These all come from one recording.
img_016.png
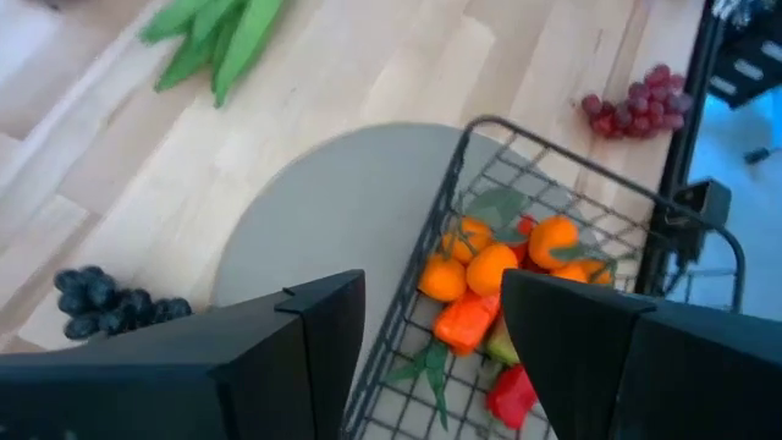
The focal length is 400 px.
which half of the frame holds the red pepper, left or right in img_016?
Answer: Right.
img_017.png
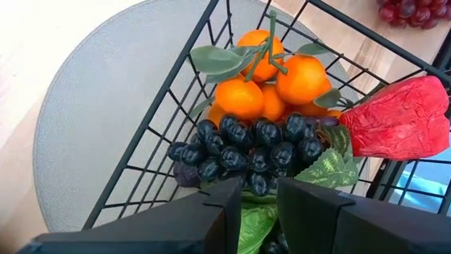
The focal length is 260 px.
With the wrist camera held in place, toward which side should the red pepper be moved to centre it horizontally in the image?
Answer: Left.
